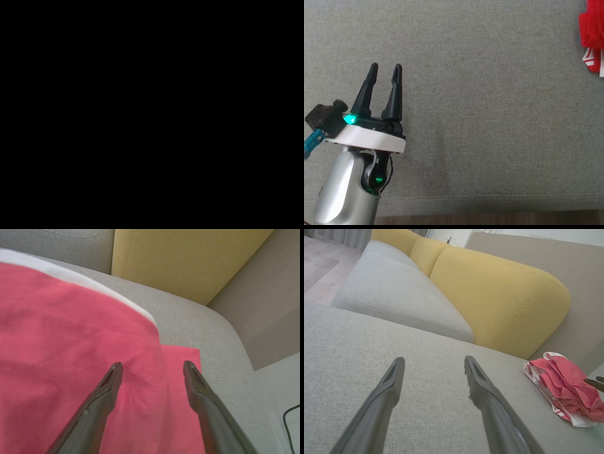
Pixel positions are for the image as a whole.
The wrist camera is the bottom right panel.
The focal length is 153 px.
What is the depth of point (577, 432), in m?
0.292
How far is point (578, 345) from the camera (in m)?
0.635
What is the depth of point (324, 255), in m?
1.755
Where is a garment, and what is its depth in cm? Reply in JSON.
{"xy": [568, 385], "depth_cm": 31.1}
